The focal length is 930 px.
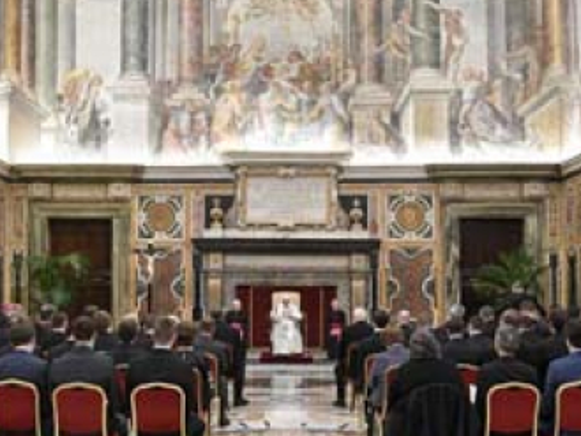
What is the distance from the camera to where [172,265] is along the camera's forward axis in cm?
2005

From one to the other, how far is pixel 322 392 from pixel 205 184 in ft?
24.8

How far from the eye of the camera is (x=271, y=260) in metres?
19.6

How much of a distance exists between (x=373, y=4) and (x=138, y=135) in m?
6.65

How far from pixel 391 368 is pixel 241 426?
3452 millimetres

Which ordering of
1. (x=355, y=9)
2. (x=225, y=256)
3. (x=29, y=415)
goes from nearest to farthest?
(x=29, y=415), (x=225, y=256), (x=355, y=9)

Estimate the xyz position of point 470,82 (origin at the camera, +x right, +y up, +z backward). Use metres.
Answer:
(4.18, 3.16, -21.80)

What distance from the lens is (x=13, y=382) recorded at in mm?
6556

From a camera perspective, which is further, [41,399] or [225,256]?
[225,256]

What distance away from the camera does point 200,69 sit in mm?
21940

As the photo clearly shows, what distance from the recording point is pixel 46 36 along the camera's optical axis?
865 inches

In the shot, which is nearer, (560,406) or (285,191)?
(560,406)

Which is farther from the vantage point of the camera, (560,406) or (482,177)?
(482,177)

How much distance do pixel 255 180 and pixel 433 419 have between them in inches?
545

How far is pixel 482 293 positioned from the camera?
19970 mm

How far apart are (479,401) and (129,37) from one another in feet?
51.9

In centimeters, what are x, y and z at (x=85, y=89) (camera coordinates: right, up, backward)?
(-478, 301, -2161)

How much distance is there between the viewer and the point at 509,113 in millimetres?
21060

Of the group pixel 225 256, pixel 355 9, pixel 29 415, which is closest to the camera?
pixel 29 415

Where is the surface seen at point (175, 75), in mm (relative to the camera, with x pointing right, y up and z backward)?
(-2829, 3521, -22872)

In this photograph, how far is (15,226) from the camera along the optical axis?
1985cm

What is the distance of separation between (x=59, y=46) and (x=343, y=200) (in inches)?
312

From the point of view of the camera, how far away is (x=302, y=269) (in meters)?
19.6
